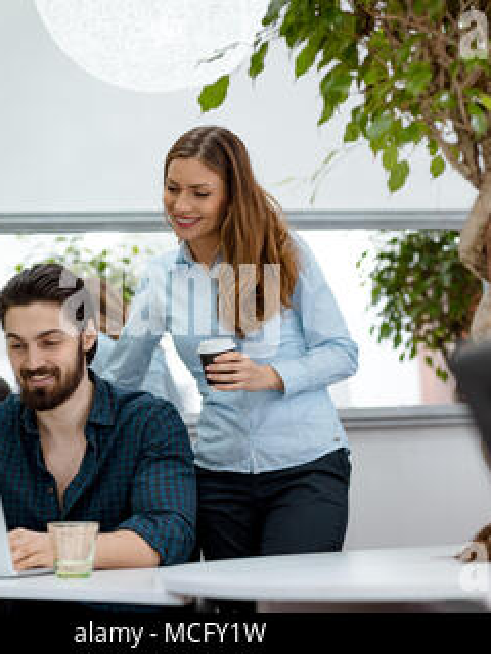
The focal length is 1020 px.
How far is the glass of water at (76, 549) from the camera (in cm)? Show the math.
Opposite edges: (73, 521), (73, 578)
Real size ≈ 8.1 cm
Size in the image = 578 - 521 = 57 px
Distance = focal length · real size / size in the image = 1020 · 8.1 / 57 = 144.9 cm
